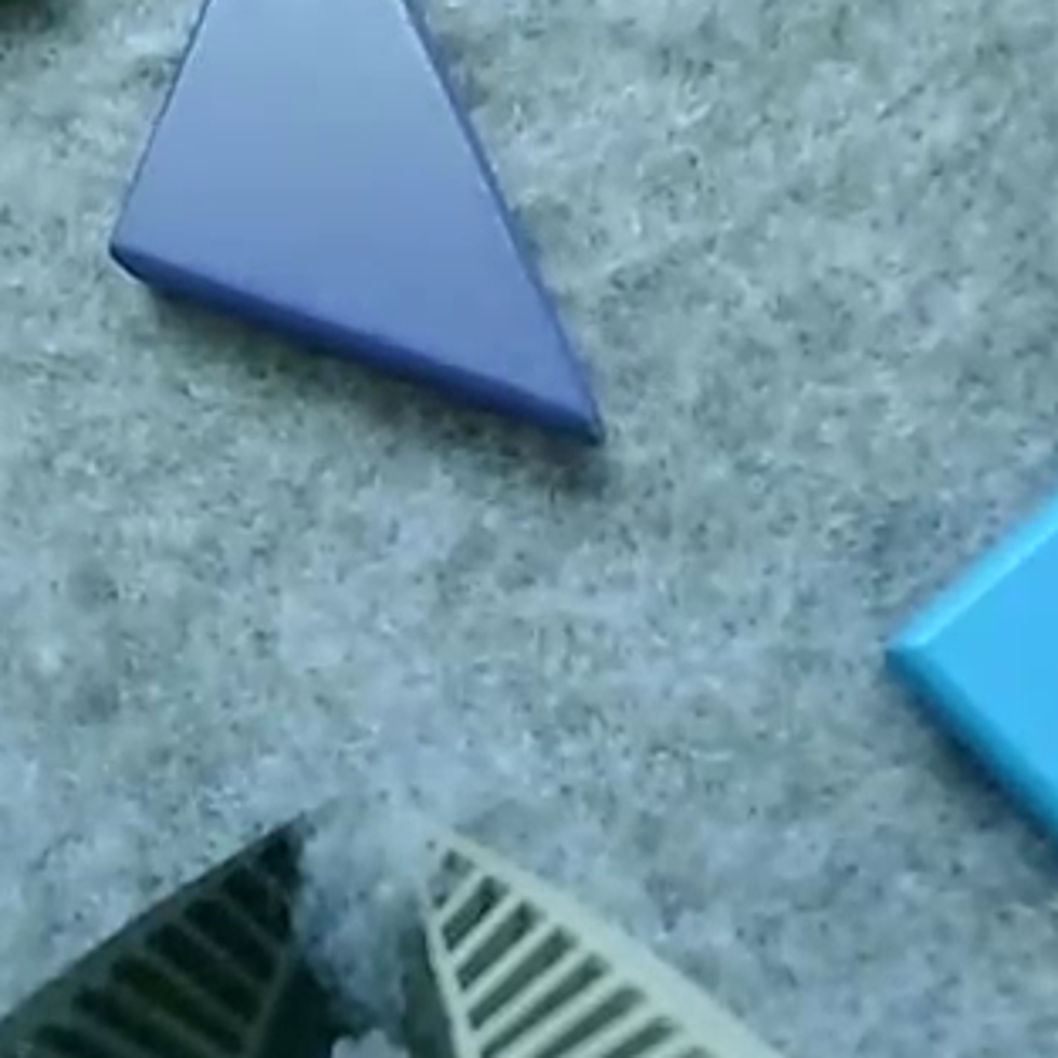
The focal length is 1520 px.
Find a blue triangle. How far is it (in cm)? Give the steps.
Position in the image: (316, 197)
Edges: (124, 262), (460, 112)
Apparent size = √((460 − 124)² + (262 − 112)²) = 368 px
Physical size ≈ 3.2 cm
Depth = focal length × physical size / apparent size = 1520 × 3.2 / 368 = 13.2 cm
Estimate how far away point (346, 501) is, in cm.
13.7
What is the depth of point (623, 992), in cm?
10.1
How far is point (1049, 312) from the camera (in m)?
0.13
